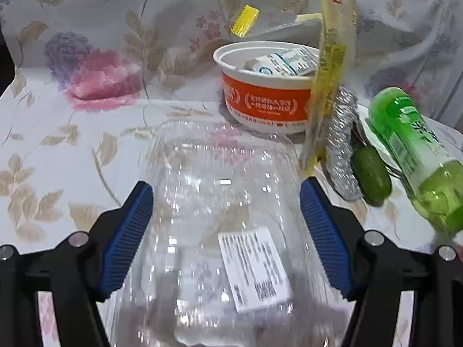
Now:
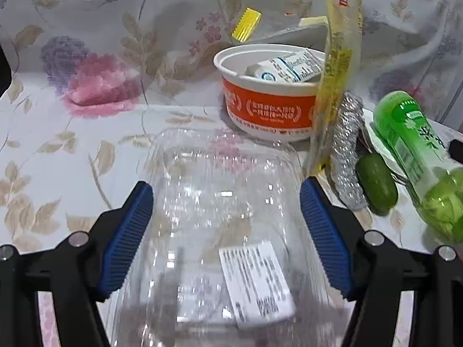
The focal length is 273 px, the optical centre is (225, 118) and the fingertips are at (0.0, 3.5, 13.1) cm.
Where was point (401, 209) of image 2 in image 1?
[395, 201]
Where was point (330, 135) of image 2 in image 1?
[325, 128]
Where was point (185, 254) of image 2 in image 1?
[185, 240]
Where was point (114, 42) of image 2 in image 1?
[117, 38]
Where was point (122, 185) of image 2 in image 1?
[124, 175]
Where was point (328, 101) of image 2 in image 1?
[323, 94]
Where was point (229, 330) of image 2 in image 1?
[227, 314]
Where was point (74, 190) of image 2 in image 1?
[77, 180]
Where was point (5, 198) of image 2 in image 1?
[8, 188]
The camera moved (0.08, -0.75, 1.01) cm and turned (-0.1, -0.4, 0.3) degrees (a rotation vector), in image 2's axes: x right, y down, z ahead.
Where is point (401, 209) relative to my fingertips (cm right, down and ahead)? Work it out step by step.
Same point in image 1: (395, 201)
Lens distortion: too large to triangulate
Estimated depth ≈ 23.2 cm
Right of the camera ≈ 18.4 cm
Down from the camera ≈ 9.5 cm
From the fingertips = (right, down, depth) - fingertips = (18.4, 9.5, 23.2) - (0.0, 3.5, 13.1) = (18.4, 6.0, 10.1) cm
If I closed now, would that point be between the fingertips? no
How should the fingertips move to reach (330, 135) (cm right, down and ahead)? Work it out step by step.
Same point in image 1: (325, 128)
Lens distortion: small
Corrected for the turn = (325, 128) rotated by (0.1, 0.4, -0.3) degrees = (327, 127)
Parallax in y = 127 - 135 = -8 px, too small to triangulate
Estimated depth ≈ 22.8 cm
Right of the camera ≈ 9.2 cm
Down from the camera ≈ 1.5 cm
From the fingertips = (right, down, depth) - fingertips = (9.2, 1.5, 22.8) - (0.0, 3.5, 13.1) = (9.2, -2.0, 9.7) cm
If I closed now, would that point be between the fingertips? no
